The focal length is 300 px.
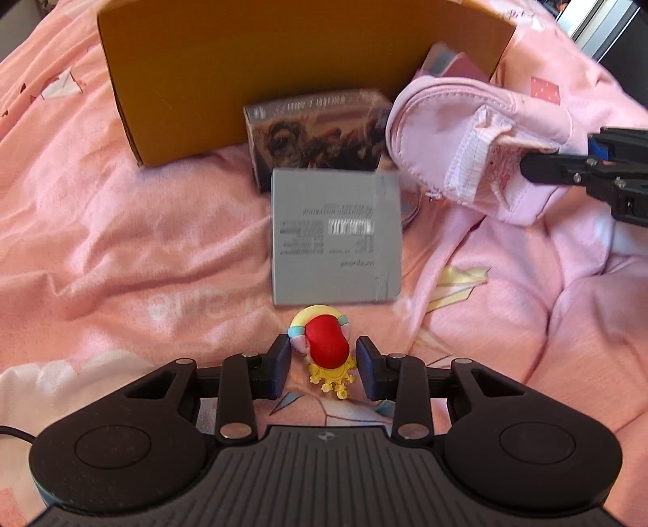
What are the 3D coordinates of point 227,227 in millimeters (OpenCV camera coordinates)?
(-59, -26, 177)

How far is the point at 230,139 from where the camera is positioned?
18.1 centimetres

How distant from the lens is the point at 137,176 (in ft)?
0.55

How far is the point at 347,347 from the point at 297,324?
0.095 ft

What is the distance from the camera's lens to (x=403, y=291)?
202 millimetres

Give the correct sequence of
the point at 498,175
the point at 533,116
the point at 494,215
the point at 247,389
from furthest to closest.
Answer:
the point at 494,215 → the point at 498,175 → the point at 533,116 → the point at 247,389

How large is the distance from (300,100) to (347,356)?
5.82 inches

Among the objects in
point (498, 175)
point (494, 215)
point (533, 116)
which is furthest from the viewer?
point (494, 215)

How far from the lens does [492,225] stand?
0.675 ft

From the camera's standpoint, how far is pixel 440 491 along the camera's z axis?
0.04 metres

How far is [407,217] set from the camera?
0.21 metres

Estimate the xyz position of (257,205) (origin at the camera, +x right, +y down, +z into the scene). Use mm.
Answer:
(-43, -42, 188)

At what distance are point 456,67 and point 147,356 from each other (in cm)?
26.0

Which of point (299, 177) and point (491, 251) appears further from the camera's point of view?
point (491, 251)

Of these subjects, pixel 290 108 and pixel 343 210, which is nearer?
pixel 290 108

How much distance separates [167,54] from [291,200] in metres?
0.11

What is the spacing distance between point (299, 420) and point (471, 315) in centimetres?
12.7

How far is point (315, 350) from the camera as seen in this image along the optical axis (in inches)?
5.78

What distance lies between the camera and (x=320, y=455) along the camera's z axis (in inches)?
2.04

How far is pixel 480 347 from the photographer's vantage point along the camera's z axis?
0.16 metres

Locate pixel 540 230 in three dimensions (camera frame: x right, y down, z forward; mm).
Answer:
(177, -34, 201)

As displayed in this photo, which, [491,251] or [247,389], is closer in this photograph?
[247,389]

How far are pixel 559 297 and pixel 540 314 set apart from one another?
0.03 metres
